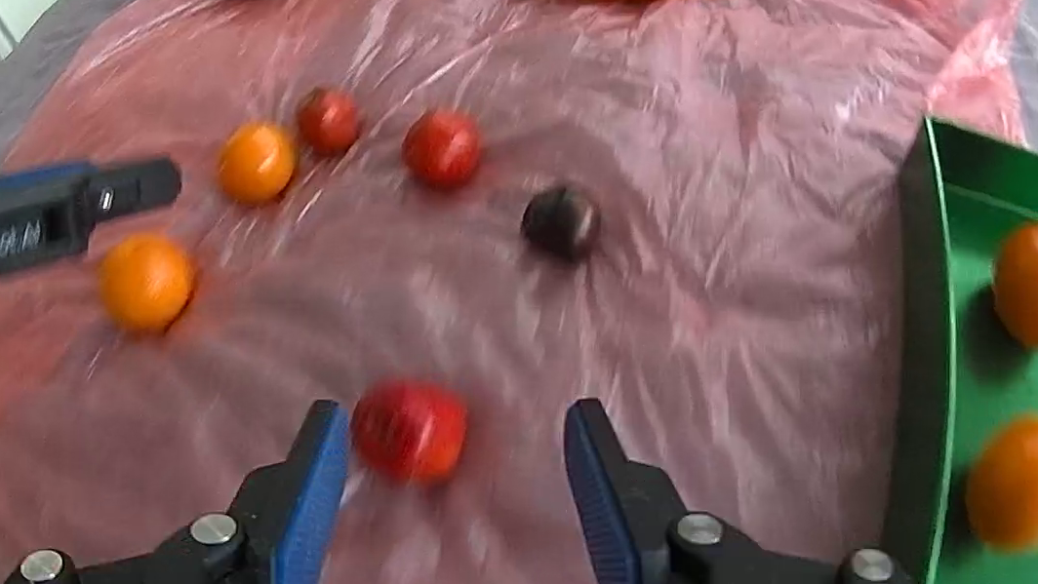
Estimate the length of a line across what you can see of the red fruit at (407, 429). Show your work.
Actual span ≈ 3.1 cm
Opposite edges: (399, 481), (415, 381)
Apparent span = sqrt((415 - 399)^2 + (481 - 381)^2) = 101 px
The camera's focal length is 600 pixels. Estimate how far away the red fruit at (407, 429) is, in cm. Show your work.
Distance from the camera = focal length * actual span / apparent span = 600 * 3.1 / 101 = 18.4 cm
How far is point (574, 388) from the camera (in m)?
0.183
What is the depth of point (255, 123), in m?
0.300
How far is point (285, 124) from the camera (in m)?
0.295
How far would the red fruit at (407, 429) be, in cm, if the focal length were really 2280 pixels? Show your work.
Distance from the camera = focal length * actual span / apparent span = 2280 * 3.1 / 101 = 70.0 cm
